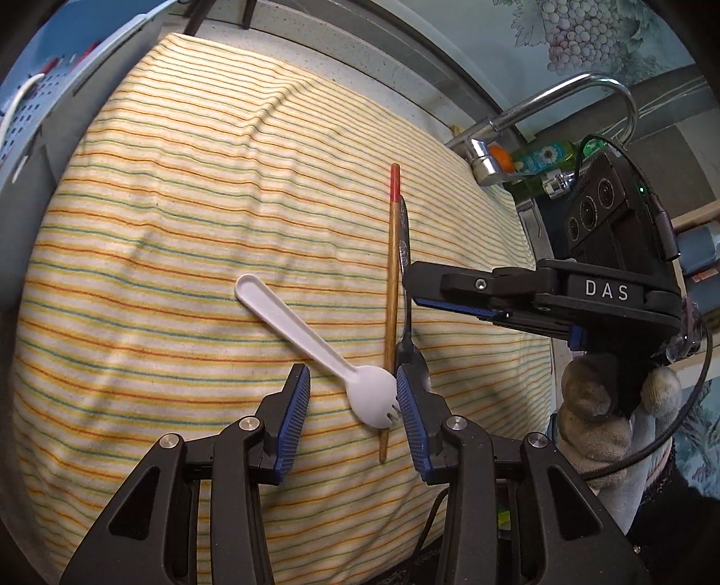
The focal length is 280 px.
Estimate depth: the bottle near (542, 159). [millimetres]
It's roughly 445mm from the lens.
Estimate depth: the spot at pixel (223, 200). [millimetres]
It's roughly 125mm from the lens.
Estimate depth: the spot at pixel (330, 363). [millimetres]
It's roughly 137mm from the lens.
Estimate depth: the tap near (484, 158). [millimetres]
It's roughly 312mm from the lens.
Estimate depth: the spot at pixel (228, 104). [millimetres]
It's roughly 136mm from the lens.
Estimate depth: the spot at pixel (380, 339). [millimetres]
It's roughly 164mm from the lens.
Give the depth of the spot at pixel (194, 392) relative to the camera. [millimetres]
Roughly 95mm from the viewpoint.
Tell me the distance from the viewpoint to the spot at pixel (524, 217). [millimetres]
The spot at pixel (524, 217) sits about 564mm away.
